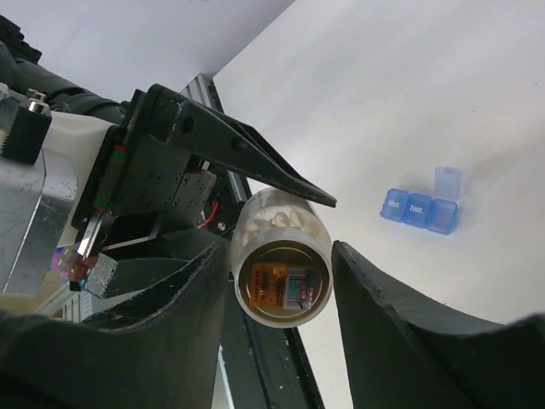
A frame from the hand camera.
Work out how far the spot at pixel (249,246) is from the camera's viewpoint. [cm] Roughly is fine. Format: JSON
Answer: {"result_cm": 15}
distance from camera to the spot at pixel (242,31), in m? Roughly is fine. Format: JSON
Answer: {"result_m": 0.78}
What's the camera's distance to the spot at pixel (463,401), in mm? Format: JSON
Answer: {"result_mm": 48}
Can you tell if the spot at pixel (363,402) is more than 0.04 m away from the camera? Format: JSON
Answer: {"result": true}
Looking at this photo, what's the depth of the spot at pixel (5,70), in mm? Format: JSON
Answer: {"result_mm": 174}
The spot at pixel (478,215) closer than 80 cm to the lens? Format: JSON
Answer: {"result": true}
